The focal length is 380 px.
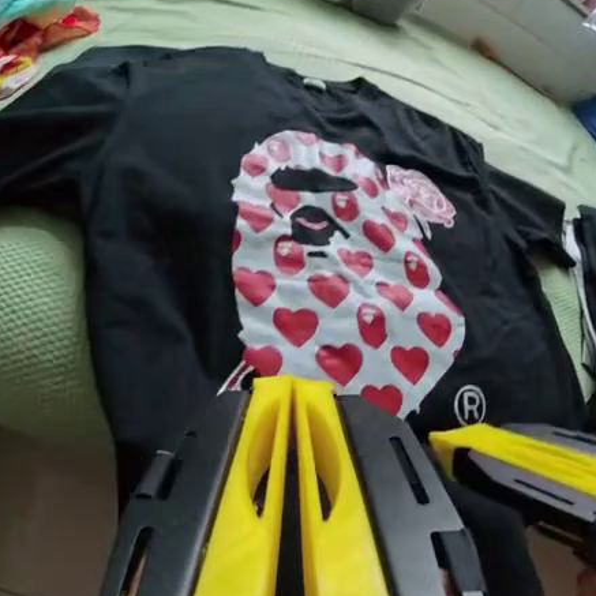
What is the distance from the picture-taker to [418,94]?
0.74 metres

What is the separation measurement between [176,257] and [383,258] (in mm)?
214

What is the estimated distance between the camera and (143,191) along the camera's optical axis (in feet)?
1.11

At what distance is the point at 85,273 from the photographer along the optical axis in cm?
29.5

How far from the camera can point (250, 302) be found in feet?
1.12

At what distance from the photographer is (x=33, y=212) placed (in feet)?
1.11

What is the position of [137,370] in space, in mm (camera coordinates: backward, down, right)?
(-265, 49, -119)

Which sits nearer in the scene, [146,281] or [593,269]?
[146,281]

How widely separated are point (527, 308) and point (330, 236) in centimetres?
27.4

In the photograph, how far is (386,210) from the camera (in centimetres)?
46.2

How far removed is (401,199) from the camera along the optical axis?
19.21 inches

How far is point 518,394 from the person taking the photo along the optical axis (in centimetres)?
37.1

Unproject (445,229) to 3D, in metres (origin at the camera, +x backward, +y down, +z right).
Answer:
(-0.485, -0.095, 0.189)

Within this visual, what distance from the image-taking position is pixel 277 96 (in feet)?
1.64

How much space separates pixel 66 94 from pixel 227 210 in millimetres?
264

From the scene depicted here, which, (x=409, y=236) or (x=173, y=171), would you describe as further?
(x=409, y=236)

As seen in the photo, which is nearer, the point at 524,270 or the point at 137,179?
the point at 137,179

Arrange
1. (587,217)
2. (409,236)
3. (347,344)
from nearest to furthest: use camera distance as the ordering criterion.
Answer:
1. (347,344)
2. (409,236)
3. (587,217)

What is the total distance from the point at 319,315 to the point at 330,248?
83 millimetres

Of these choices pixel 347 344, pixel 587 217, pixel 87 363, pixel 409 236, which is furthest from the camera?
pixel 587 217

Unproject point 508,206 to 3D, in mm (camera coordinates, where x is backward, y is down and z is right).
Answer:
(-556, -158, 323)

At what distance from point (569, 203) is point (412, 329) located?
62.7 centimetres

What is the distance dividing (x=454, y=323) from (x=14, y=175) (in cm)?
47.9
